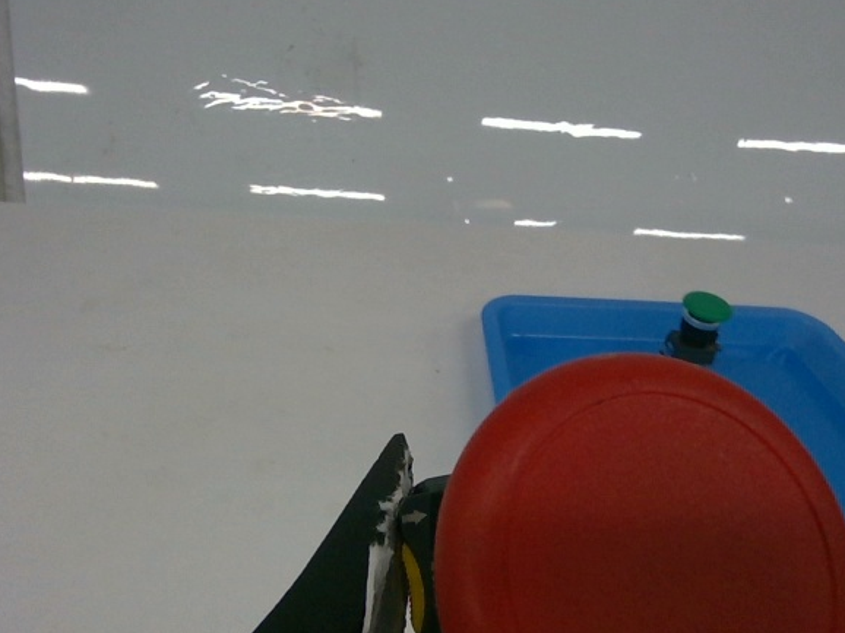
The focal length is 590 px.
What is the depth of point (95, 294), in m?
0.53
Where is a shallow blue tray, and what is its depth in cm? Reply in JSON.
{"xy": [578, 326], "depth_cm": 53.5}
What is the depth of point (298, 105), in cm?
67.4
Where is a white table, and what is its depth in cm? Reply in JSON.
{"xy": [212, 398], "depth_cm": 43.9}
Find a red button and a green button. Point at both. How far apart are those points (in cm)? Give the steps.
Red button: pixel (649, 516), depth ~ 5.8 cm
Green button: pixel (705, 313), depth ~ 45.8 cm
Difference across the image ~ 16.4 cm
Depth difference = 45.8 - 5.8 = 40.0 cm
Distance = sqrt(difference across the image**2 + depth difference**2) = sqrt(16.4**2 + 40.0**2) = 43.2 cm
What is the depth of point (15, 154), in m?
0.65
